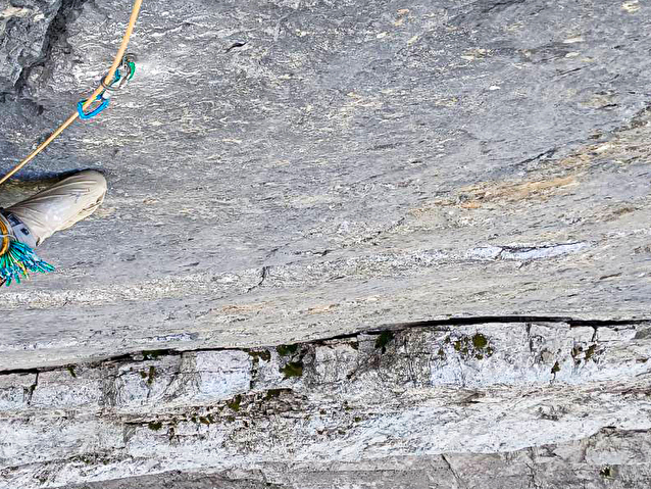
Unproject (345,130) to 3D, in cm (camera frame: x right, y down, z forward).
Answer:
(8, -50, 344)

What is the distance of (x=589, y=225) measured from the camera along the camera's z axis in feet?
14.9

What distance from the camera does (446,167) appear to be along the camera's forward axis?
12.5 ft

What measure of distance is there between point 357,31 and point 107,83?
3.05 feet

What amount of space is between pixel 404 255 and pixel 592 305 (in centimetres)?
201

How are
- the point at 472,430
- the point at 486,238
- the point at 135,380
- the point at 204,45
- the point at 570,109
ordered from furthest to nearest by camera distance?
the point at 472,430 → the point at 135,380 → the point at 486,238 → the point at 570,109 → the point at 204,45

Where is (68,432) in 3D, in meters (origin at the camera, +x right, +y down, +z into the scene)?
(-2.40, 1.75, 6.92)

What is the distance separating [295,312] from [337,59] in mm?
3256

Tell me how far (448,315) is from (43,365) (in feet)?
11.4

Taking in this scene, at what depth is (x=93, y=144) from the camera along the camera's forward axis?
10.9ft

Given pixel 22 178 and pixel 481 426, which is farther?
pixel 481 426

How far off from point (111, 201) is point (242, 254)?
1.07 metres

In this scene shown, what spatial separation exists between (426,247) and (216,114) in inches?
77.9

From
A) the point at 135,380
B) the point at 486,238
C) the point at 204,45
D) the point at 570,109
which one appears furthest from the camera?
the point at 135,380

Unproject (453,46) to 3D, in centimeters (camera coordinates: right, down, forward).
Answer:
(45, -71, 292)

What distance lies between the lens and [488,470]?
9.13m

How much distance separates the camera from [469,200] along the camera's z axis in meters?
4.18

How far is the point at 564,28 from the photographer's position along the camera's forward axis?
9.33 ft

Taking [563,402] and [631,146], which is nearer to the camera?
[631,146]

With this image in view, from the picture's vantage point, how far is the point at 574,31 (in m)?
2.86

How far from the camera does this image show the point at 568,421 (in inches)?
311

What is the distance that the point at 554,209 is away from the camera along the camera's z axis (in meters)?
4.32

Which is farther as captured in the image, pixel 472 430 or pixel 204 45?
pixel 472 430
